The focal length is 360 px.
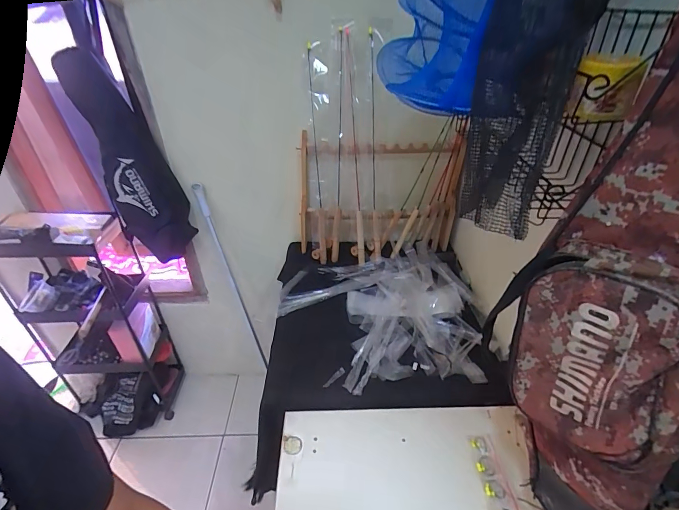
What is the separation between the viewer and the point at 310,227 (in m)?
1.16

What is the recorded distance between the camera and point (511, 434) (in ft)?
2.28

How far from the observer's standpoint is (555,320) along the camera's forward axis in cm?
38.2

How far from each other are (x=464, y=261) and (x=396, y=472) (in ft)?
2.44

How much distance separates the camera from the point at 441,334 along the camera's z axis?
0.87 m

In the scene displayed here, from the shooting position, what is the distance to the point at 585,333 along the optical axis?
0.36 metres

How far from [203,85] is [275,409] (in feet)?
3.35

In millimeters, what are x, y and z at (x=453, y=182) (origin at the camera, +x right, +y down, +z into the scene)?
(341, -216, 1083)

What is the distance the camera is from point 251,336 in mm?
1380

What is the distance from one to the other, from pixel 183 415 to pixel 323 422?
38.77 inches

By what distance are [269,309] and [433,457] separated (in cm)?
86.9

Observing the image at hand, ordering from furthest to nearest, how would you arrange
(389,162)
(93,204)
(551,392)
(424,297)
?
(93,204), (389,162), (424,297), (551,392)

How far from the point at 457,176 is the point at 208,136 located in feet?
2.86

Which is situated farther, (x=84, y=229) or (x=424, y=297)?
(x=84, y=229)

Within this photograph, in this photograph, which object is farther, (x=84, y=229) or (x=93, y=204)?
(x=93, y=204)

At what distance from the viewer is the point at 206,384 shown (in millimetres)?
1552

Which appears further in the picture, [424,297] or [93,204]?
[93,204]

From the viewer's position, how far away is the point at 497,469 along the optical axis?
0.64 m

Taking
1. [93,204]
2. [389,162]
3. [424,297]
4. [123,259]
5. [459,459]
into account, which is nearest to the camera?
[459,459]

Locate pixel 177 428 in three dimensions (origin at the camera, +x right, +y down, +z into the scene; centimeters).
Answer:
(-63.3, 67.7, 141.2)

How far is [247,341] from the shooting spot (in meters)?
1.40

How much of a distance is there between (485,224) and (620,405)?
0.729ft

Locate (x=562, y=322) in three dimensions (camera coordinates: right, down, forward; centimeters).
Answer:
(23.2, 7.0, 37.5)
